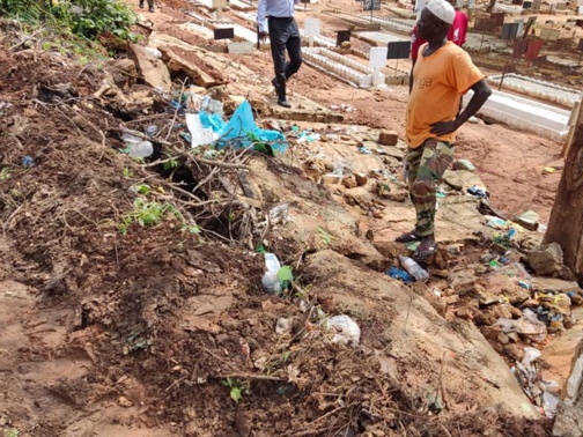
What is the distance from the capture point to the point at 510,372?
9.31ft

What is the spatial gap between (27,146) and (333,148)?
135 inches

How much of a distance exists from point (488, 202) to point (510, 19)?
16.6 meters

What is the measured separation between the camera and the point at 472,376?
8.18 feet

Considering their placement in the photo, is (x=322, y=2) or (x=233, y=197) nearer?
(x=233, y=197)

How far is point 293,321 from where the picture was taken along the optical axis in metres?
2.41

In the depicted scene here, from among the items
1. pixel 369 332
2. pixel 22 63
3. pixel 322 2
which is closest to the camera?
pixel 369 332

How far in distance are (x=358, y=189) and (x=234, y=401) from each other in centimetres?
367

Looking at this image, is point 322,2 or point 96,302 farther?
point 322,2

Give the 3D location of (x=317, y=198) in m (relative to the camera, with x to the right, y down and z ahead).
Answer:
(0.22, -0.17, 4.39)

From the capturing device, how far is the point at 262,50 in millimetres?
11396

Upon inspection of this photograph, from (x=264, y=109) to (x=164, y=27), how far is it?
6860 mm

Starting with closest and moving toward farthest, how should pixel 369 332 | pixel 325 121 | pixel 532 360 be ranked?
1. pixel 369 332
2. pixel 532 360
3. pixel 325 121

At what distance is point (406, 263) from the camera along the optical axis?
400 centimetres

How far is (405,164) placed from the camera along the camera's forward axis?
4.06 meters

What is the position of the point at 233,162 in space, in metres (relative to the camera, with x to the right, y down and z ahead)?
(-0.45, -0.43, 4.12)

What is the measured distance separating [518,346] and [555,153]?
201 inches

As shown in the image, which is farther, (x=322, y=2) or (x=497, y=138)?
(x=322, y=2)

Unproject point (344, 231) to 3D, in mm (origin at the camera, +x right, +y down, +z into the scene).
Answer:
(380, 96, 3800)

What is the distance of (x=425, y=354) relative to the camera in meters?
2.49

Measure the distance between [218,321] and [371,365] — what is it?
2.34 ft

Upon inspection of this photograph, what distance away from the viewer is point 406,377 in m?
2.26

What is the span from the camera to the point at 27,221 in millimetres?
3211
